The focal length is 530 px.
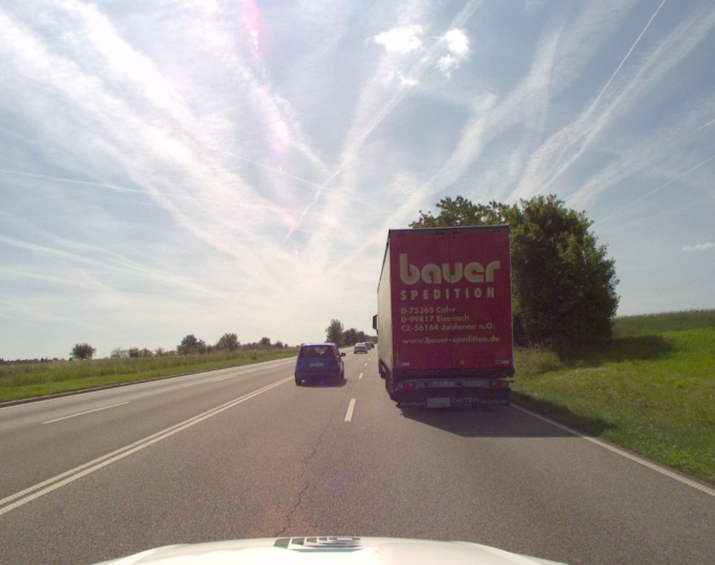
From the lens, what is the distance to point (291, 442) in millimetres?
7988

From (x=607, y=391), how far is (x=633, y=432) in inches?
226

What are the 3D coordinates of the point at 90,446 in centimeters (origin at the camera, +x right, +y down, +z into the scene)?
(-426, 256, 784)

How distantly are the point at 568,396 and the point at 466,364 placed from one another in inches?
145

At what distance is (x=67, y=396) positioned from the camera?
1662 cm

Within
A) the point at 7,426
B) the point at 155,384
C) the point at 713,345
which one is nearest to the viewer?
the point at 7,426

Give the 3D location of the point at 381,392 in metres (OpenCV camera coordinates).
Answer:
(0.66, 3.33, 16.04)

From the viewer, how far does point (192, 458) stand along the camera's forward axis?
6.80 metres

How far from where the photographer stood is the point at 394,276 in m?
11.2

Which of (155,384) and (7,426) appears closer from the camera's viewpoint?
(7,426)

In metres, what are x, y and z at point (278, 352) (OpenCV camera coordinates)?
(-10.26, 8.73, 65.28)

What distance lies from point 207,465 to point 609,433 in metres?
5.90

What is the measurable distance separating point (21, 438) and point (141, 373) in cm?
1860

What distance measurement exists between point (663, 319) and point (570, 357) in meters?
26.0

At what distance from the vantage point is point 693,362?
51.5 ft

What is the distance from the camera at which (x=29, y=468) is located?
6.42 metres

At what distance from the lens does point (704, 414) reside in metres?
9.49

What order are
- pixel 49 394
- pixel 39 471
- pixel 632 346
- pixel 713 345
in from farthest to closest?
1. pixel 632 346
2. pixel 713 345
3. pixel 49 394
4. pixel 39 471

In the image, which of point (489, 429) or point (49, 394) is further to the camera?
point (49, 394)

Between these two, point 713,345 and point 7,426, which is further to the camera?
point 713,345

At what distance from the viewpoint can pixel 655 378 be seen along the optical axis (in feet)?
46.0

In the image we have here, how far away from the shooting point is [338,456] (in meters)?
6.93

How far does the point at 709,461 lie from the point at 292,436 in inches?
222
